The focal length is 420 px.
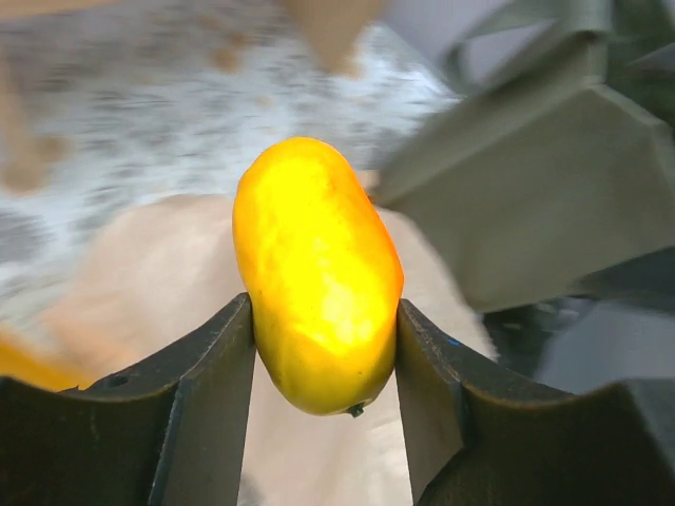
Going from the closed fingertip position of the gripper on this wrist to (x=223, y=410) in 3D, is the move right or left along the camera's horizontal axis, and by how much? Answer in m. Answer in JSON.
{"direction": "left", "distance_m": 0.024}

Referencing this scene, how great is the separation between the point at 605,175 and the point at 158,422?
36.1cm

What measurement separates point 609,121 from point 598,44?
0.175ft

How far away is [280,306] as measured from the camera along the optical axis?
0.124 m

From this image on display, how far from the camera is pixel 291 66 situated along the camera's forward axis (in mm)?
546

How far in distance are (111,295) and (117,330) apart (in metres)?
0.024

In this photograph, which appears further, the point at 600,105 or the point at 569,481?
the point at 600,105

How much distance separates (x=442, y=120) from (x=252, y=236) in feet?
1.301

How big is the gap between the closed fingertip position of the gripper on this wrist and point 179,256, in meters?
0.112

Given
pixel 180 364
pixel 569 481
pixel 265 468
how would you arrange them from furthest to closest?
pixel 265 468 → pixel 180 364 → pixel 569 481

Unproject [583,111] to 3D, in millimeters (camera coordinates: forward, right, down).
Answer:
(295, 184, -105)

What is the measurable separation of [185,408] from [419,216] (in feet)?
1.356

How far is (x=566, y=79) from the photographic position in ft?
0.985

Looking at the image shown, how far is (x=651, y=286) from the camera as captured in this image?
179 millimetres

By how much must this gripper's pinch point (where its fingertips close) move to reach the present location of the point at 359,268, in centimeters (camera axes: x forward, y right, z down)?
(-2.1, 1.1, -1.4)

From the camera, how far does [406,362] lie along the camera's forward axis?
0.392 feet

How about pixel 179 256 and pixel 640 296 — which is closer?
pixel 640 296

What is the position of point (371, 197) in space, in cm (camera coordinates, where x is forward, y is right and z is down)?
(48.6, 5.0, -6.9)

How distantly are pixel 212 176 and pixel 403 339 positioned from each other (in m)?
0.385

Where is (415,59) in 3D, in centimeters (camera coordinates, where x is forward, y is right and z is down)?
(66.0, 13.8, -31.7)

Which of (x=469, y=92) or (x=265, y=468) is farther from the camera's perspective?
(x=469, y=92)

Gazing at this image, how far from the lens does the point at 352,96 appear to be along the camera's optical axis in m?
0.579

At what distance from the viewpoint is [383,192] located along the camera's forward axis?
1.555 ft

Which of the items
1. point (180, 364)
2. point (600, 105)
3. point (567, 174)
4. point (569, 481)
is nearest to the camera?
point (569, 481)

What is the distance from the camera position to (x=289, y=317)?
12.1 centimetres

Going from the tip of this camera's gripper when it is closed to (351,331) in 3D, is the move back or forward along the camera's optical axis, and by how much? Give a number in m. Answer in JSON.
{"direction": "back", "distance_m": 0.031}

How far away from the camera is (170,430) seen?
2.57 inches
